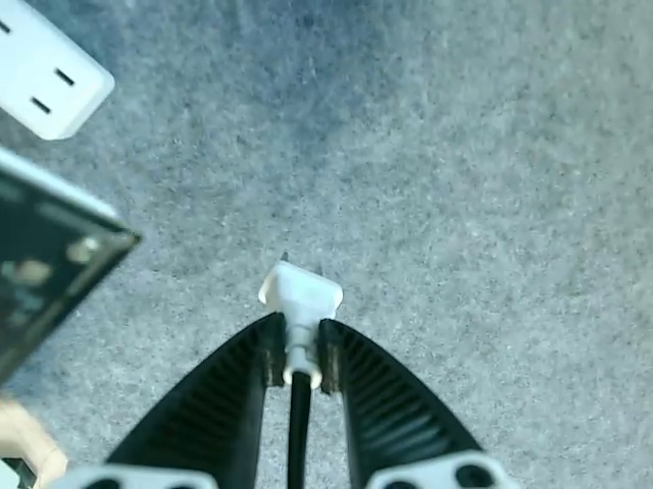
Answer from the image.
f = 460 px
(1) Is it the outlet block @ (47, 76) or the surface at (87, 423) that's closer to the camera?
Solution: The outlet block @ (47, 76).
(2) how far between the surface at (135, 338) and the surface at (21, 108)
Write numbers in words.
Solution: One hundred four millimetres.
(3) distance camera the surface at (135, 338)
Write numbers in words.
Solution: Two hundred nine millimetres.
(4) How far from the camera would you say the surface at (21, 108) is? Write numbers in words.
Solution: One hundred sixty-nine millimetres.
(5) Depth to the surface at (362, 299), please. Write numbers in words.
Solution: Two hundred forty-three millimetres.
